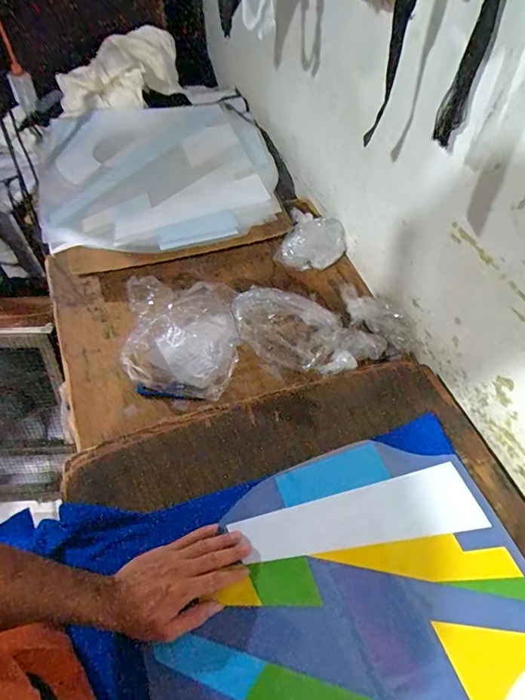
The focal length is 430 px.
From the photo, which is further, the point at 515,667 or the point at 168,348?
the point at 168,348

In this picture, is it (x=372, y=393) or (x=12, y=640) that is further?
(x=372, y=393)

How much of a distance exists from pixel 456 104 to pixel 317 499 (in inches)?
20.92

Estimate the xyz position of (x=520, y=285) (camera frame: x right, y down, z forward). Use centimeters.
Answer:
(31.7, -7.9, 52.6)

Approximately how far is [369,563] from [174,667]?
26.3 cm

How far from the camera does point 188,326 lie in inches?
31.02

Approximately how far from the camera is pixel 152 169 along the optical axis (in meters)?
0.969

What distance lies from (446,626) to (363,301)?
0.518 metres

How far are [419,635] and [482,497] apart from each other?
0.205 metres

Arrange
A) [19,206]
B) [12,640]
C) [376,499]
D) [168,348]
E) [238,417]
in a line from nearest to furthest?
1. [12,640]
2. [376,499]
3. [238,417]
4. [168,348]
5. [19,206]

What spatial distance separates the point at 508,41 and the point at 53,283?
81.5cm

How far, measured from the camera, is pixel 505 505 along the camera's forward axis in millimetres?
606

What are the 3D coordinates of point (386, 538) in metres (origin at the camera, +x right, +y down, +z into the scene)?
(0.167, 0.254, 0.576)

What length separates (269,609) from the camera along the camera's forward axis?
526 mm

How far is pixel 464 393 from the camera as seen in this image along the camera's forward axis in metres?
0.703

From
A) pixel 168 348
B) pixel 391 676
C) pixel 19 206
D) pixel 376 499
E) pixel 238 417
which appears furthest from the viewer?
pixel 19 206

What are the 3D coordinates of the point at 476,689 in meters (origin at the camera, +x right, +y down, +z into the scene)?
(0.241, 0.382, 0.483)

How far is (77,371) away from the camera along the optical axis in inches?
30.18

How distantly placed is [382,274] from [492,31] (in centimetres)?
42.0

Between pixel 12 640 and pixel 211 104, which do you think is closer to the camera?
pixel 12 640

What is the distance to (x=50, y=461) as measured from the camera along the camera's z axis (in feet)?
4.810

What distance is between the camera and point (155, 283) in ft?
2.430

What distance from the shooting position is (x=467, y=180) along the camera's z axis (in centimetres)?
55.8
